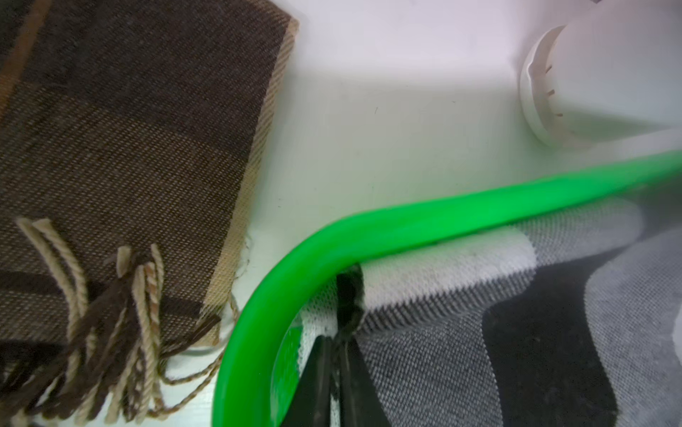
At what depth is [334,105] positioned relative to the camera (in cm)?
18.7

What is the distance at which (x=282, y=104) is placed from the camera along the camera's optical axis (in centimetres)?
17.5

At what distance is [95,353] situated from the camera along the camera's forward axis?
0.116 m

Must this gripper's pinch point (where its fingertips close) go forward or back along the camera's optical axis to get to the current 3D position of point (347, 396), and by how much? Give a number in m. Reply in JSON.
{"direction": "back", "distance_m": 0.031}

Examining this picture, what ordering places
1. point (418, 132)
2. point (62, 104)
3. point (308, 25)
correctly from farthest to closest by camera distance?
1. point (418, 132)
2. point (308, 25)
3. point (62, 104)

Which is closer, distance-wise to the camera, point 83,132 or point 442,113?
point 83,132

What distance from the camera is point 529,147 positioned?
0.242 meters

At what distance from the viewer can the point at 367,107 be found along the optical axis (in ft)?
0.639

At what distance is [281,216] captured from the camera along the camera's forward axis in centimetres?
17.5

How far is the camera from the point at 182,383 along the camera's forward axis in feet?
0.497

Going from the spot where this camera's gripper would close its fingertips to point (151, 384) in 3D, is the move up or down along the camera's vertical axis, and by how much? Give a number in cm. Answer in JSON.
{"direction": "down", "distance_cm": 3.3}

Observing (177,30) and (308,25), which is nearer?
(177,30)

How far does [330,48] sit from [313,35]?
0.051 ft

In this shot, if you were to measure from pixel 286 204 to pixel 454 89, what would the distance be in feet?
0.590

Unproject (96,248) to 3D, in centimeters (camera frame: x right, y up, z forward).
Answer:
(-12.6, -1.9, 12.4)

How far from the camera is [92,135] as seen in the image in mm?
122

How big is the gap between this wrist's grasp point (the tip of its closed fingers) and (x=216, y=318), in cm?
8.9

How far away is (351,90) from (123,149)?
15.3 cm

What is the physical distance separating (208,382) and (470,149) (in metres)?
0.265

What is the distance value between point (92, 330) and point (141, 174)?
0.077 metres

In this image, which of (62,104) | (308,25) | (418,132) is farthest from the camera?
(418,132)

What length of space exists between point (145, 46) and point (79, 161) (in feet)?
0.219

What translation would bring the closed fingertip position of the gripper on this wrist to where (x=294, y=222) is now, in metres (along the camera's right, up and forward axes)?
(-0.033, 0.042, 0.083)

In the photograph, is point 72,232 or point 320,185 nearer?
point 72,232

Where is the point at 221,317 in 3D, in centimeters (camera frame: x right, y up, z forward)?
(-7.4, -6.4, 15.3)

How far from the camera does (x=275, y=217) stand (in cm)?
17.4

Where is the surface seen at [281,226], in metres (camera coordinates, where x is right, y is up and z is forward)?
(-0.041, -0.011, 0.175)
